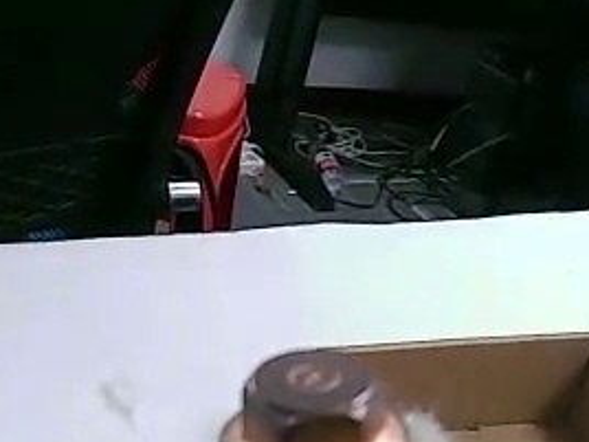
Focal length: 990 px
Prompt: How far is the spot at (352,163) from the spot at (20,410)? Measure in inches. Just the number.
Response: 77.2

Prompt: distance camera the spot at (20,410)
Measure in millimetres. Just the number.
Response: 388

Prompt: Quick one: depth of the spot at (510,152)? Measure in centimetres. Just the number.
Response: 222.3

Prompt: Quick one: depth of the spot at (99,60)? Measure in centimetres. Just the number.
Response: 69.0

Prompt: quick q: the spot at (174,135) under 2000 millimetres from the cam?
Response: Yes

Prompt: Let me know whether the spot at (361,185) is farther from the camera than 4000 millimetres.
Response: No

